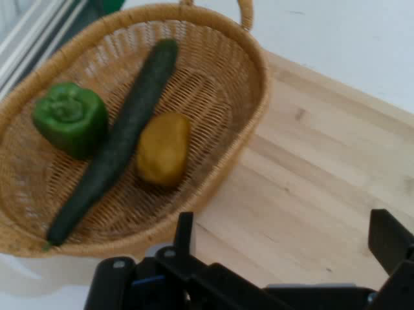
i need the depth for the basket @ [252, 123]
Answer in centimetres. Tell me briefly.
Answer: The z-distance from the camera to the basket @ [252, 123] is 40.7 centimetres.
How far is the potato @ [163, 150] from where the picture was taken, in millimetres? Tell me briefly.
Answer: The potato @ [163, 150] has a depth from the camera of 418 millimetres.
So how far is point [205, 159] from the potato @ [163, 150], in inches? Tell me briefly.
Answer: The distance of point [205, 159] from the potato @ [163, 150] is about 2.6 inches.
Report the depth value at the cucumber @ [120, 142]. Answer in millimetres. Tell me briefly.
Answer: The camera is separated from the cucumber @ [120, 142] by 425 millimetres.
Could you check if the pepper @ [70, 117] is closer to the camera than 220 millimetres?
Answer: no
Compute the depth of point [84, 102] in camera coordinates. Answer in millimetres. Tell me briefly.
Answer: Point [84, 102] lies at roughly 434 millimetres from the camera.
